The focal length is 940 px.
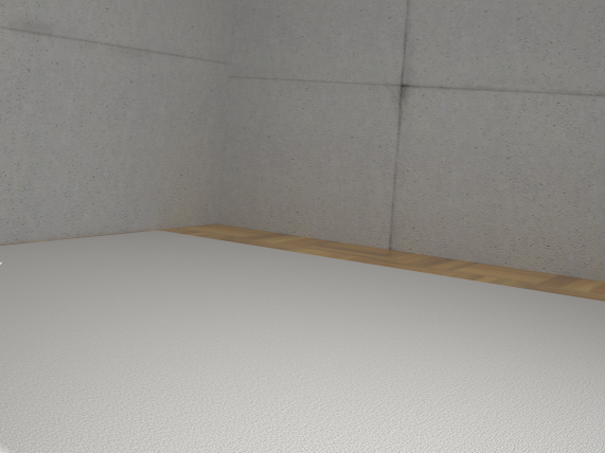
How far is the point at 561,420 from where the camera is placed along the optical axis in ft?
9.17

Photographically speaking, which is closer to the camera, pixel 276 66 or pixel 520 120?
pixel 520 120

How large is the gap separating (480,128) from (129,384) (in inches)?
144

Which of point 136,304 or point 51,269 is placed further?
point 51,269

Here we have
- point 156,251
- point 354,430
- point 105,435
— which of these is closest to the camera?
point 105,435

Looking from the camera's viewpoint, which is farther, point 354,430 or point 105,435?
point 354,430

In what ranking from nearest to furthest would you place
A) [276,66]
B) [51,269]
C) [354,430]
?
[354,430], [51,269], [276,66]

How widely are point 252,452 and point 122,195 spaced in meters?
3.88

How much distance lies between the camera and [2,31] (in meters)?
4.96

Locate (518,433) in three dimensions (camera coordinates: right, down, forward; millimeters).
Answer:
(588, 557, 2650)

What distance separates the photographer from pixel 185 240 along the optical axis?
5.92 m

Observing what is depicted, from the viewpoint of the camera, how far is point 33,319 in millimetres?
3523

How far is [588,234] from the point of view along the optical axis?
18.4ft

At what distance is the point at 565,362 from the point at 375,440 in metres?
1.27

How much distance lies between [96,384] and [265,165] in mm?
4048

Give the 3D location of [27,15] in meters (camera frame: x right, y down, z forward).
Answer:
(-1.53, -1.17, 5.10)

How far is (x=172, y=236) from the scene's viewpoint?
6.07 metres

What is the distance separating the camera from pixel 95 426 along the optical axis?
96.0 inches

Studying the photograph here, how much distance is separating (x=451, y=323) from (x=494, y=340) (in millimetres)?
292

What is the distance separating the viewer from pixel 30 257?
4848 mm

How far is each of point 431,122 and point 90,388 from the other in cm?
380

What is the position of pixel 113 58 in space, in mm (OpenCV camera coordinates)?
(-1176, -1042, 5750)

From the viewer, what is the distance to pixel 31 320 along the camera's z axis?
11.5 feet
